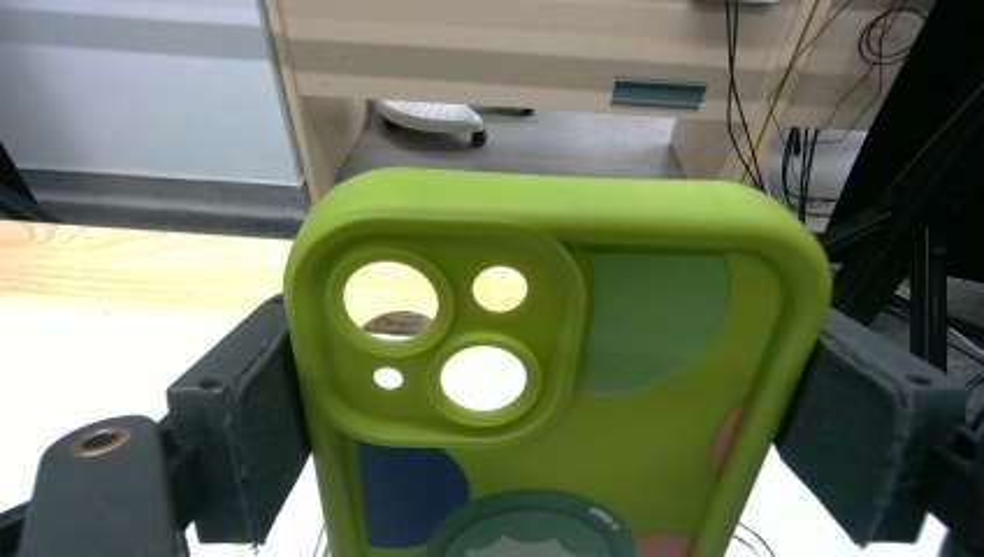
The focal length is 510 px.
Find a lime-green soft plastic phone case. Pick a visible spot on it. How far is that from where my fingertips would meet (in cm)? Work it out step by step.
Where the fingertips would meet: pixel (530, 307), depth ≈ 11.2 cm
Lime-green soft plastic phone case: pixel (551, 430), depth ≈ 7.1 cm
Ahead = object depth − fingertip depth = 7.1 − 11.2 = -4.1 cm
Right of the fingertips ≈ 0.0 cm
Down from the fingertips ≈ 1.5 cm
Total distance = √(ahead² + right² + down²) = √((-4.1)² + 0.0² + 1.5²) = 4.4 cm
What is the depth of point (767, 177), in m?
1.485
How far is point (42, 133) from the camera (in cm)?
135.7
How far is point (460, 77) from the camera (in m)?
1.216
